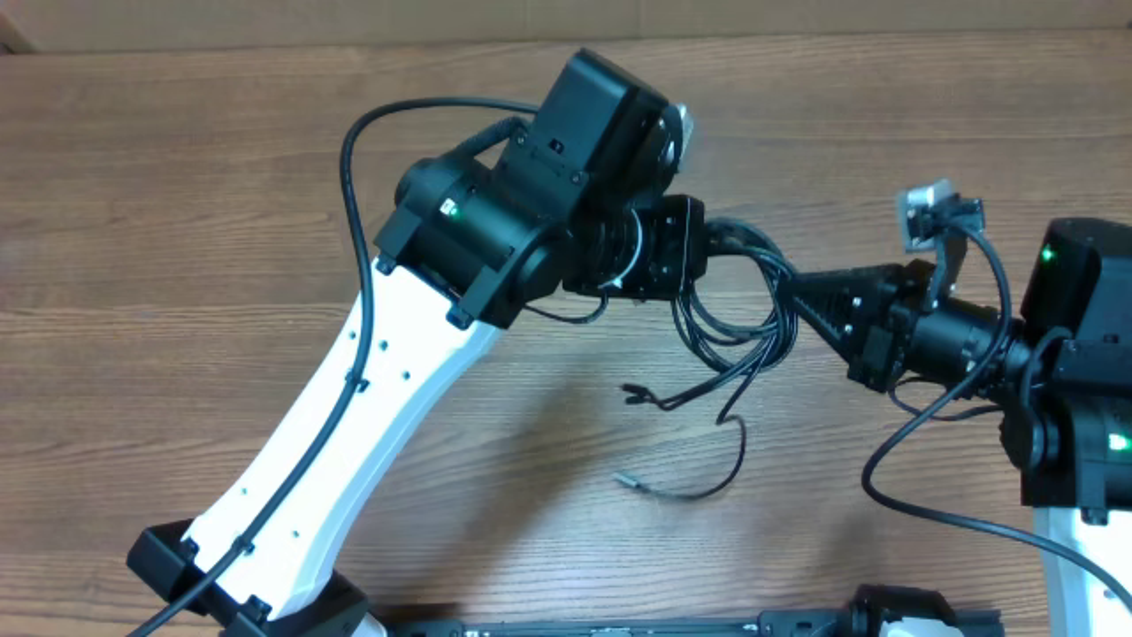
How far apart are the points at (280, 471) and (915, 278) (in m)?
0.42
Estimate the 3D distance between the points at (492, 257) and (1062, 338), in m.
0.33
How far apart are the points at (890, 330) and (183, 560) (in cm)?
42.5
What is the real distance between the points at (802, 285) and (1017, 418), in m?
0.18
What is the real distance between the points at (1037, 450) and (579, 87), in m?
0.31
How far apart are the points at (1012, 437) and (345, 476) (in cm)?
36.6
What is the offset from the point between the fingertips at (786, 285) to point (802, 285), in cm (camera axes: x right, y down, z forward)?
0.7, 0.1, -1.6
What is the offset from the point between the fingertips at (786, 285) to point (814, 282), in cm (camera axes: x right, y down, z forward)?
1.4, -0.2, -2.5
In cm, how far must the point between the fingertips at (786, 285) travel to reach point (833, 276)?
3.7
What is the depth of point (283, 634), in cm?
38.8
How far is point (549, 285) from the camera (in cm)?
42.1
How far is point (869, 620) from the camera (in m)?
0.70
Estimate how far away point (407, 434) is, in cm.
41.9
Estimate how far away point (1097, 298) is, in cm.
44.0
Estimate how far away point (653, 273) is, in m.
0.52
